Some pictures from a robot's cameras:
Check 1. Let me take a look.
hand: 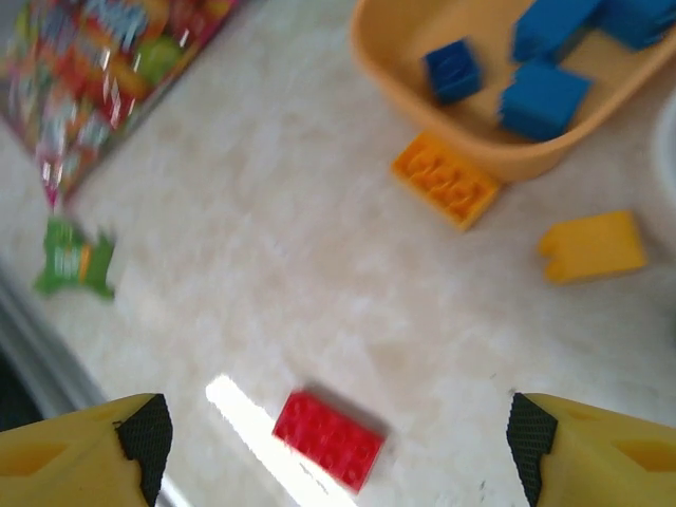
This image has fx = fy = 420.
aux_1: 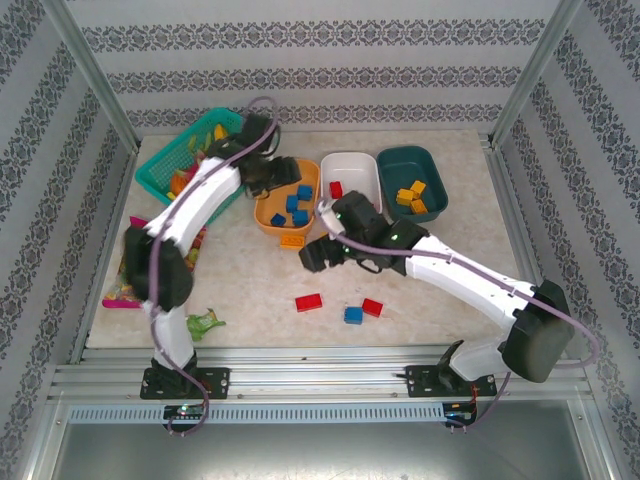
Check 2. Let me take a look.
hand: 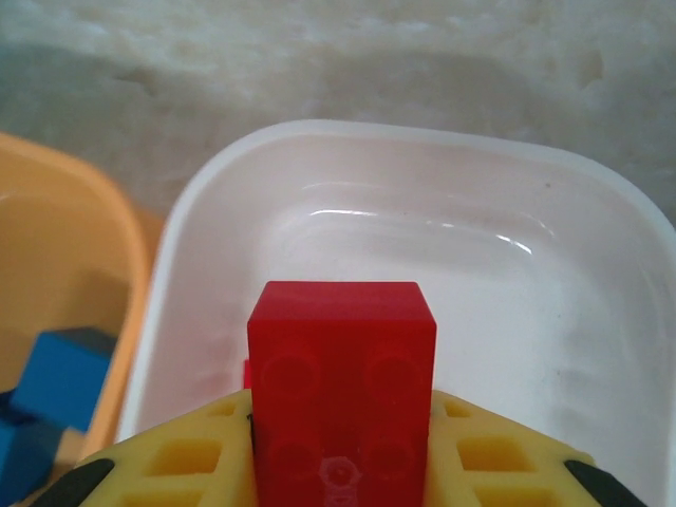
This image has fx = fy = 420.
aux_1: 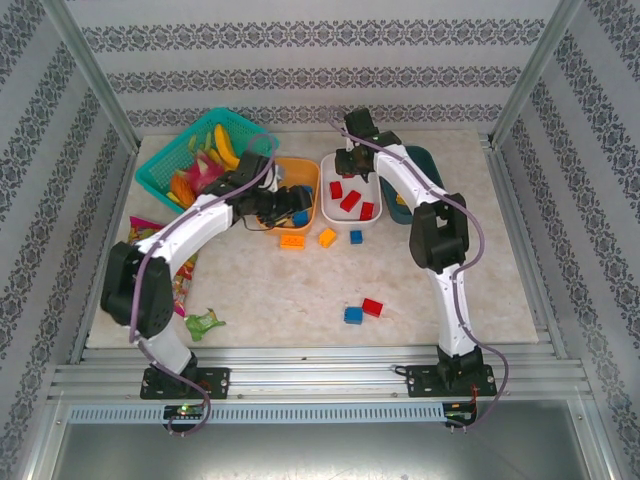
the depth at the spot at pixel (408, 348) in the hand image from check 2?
around 0.063 metres
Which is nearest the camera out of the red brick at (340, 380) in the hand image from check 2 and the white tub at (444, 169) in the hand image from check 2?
the red brick
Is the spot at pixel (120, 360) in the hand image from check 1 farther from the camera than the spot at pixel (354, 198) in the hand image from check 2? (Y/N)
Y
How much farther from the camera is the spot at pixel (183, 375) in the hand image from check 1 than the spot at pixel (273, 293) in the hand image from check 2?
0.231 metres
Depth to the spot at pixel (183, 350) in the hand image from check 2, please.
around 0.156 metres
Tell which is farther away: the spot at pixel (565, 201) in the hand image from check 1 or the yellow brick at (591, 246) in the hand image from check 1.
the spot at pixel (565, 201) in the hand image from check 1
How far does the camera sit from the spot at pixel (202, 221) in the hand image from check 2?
around 0.152 metres
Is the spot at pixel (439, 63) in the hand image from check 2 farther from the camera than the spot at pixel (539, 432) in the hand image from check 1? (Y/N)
Y
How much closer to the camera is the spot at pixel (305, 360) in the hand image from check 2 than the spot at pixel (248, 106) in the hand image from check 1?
0.283 metres
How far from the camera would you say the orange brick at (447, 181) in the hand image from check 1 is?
around 0.265 metres
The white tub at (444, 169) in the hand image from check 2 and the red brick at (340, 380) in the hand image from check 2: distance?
around 0.105 metres
